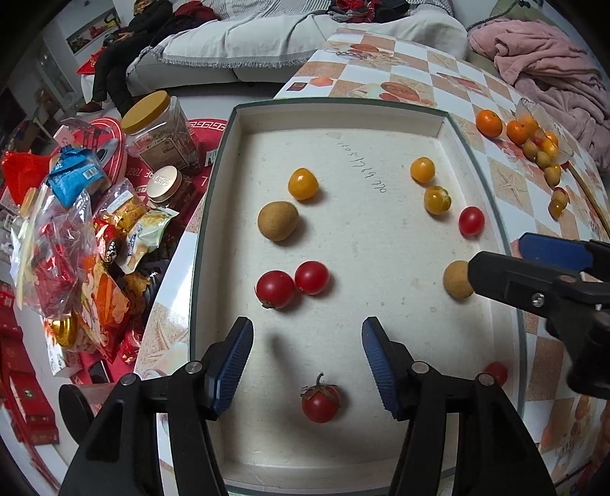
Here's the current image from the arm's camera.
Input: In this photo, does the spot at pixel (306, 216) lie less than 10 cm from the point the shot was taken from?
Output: no
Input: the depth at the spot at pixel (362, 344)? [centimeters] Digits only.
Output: 12.2
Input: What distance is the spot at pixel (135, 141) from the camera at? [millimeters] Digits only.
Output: 290
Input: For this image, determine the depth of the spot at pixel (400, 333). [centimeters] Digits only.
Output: 13.6
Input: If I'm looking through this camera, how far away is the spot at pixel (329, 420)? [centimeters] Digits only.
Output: 10.9
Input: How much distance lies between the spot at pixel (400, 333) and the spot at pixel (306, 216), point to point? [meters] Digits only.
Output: 0.101
